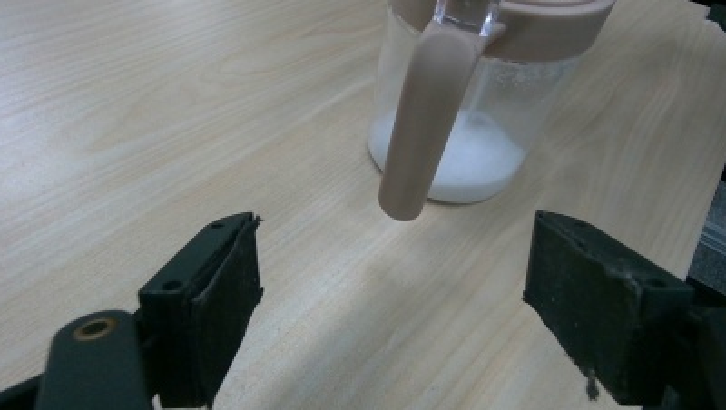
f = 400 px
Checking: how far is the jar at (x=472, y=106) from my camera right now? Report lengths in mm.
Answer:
146 mm
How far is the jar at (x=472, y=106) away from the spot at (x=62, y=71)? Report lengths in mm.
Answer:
227 mm
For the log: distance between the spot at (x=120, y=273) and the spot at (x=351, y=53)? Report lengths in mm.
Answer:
196 mm
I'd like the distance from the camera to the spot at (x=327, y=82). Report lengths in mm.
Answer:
243 mm
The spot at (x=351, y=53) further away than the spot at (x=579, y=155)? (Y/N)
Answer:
Y
